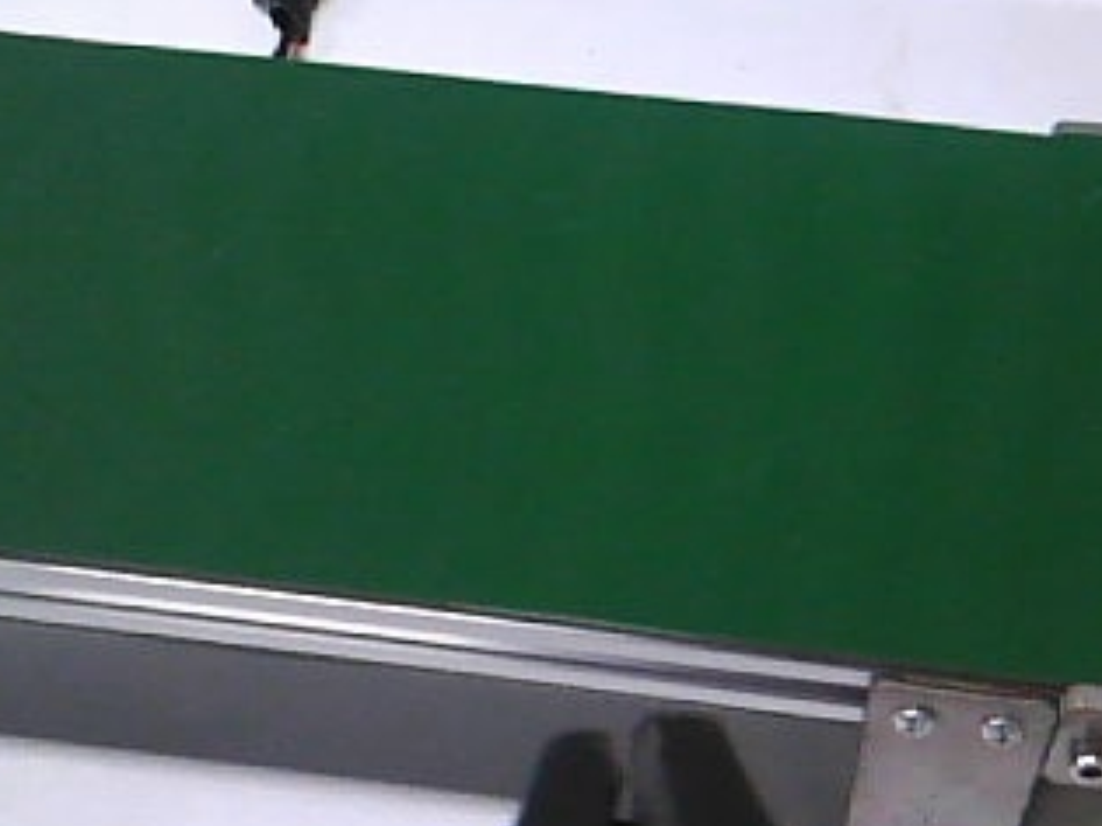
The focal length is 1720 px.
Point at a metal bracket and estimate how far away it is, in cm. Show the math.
Location: (949, 754)
Edges: (857, 763), (1034, 788)
Size in pixels = sqrt((1034 - 857)^2 + (788 - 763)^2) = 179 px
True size: about 3.3 cm
Distance = focal length * true size / size in pixels = 1720 * 3.3 / 179 = 31.7 cm
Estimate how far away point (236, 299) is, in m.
0.37
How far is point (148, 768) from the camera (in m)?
0.38
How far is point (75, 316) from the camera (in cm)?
36.6
